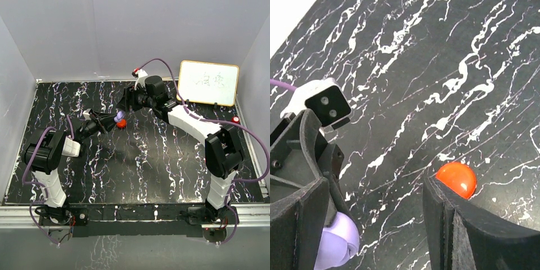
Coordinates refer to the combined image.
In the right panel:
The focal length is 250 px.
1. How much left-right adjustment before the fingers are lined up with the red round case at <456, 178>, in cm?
9.1cm to the right
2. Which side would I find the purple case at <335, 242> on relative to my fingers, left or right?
left
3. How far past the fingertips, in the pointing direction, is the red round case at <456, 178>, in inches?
3.4in
